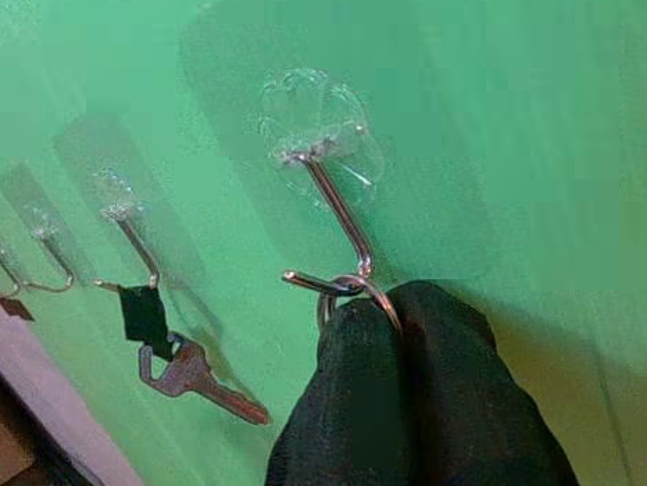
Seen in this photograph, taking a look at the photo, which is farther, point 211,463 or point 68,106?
point 211,463

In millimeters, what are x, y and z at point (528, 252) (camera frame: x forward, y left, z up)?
(79, -29, -1)

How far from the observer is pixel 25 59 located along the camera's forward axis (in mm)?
156

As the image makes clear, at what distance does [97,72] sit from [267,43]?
61 mm

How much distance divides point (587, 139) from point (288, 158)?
0.05 m

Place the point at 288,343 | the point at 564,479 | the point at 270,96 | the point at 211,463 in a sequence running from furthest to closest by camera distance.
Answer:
the point at 211,463
the point at 288,343
the point at 270,96
the point at 564,479

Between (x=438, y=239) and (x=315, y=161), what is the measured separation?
0.03 metres

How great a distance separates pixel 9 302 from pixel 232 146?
1.193 feet

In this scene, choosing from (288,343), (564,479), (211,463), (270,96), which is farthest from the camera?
(211,463)

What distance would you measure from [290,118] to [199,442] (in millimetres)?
204

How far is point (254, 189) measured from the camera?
0.379 ft

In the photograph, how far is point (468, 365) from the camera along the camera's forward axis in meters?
0.08

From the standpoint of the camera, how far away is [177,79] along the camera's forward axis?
11.3 cm

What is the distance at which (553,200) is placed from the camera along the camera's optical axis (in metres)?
0.07

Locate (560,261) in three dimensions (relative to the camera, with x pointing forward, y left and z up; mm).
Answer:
(76, -33, -3)

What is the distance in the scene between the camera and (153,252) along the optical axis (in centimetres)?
17.0

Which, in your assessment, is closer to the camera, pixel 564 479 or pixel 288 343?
pixel 564 479

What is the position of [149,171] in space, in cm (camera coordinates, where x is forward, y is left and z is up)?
(14.3, 4.4, 1.8)

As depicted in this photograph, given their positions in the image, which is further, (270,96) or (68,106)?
(68,106)

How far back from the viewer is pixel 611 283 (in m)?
0.07

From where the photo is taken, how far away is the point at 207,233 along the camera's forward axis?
0.14 metres

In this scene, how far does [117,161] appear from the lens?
0.15m

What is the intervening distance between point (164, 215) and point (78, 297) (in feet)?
0.44
